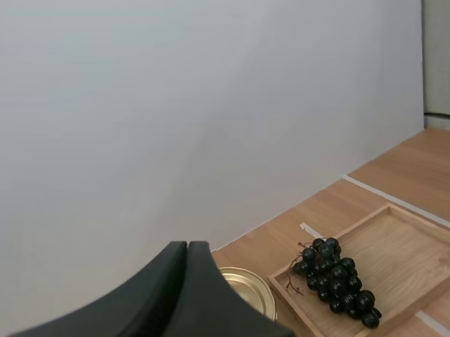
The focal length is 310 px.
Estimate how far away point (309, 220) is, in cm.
62.7
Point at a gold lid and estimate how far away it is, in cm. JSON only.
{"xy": [247, 284], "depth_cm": 45.1}
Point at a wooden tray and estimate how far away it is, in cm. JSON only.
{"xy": [409, 260], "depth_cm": 46.9}
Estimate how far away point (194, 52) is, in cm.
48.7
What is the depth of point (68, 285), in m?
0.536
